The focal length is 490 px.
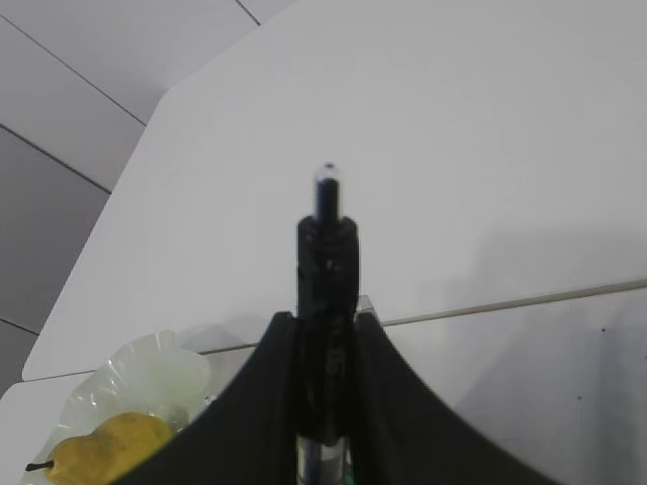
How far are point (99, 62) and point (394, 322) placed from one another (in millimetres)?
969

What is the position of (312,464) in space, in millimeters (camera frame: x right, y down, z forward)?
(-3, 52, 108)

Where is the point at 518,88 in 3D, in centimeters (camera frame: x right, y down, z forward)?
(14.5, -10.2, 37.7)

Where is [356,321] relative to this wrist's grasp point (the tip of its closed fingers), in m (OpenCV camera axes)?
(0.008, -0.004, -0.012)

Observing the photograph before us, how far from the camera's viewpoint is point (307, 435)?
10.6 cm

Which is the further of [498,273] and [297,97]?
[297,97]

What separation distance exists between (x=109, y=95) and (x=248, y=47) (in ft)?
1.432

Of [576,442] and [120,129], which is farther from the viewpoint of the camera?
[120,129]

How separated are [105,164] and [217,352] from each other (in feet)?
3.494

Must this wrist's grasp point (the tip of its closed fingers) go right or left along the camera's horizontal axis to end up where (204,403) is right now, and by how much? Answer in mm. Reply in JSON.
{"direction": "left", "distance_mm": 89}

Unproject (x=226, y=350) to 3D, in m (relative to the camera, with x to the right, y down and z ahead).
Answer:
(-0.086, 0.111, 0.434)

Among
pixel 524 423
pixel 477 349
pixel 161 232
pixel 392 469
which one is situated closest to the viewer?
pixel 392 469

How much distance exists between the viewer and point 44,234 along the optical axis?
1.268 m

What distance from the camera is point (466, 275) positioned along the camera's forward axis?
12.37 inches

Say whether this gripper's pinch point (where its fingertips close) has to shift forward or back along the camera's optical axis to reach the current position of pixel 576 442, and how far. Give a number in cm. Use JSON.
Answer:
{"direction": "forward", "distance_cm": 10.4}

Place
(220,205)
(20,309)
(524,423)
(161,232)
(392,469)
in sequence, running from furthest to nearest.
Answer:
(20,309) > (161,232) > (220,205) > (524,423) > (392,469)

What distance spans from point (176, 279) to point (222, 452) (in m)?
0.525

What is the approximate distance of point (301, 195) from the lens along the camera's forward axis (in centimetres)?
49.3

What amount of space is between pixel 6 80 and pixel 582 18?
3.935 ft

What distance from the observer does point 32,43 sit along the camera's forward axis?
103.4cm

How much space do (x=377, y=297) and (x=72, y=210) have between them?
4.018 feet

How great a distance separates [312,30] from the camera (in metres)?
0.710

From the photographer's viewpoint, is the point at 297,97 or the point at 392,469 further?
the point at 297,97

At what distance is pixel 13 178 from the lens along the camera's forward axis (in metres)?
1.246

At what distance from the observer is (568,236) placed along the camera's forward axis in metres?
0.283

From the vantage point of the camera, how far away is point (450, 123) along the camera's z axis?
40.6 cm

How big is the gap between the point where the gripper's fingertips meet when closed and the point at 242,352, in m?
0.316
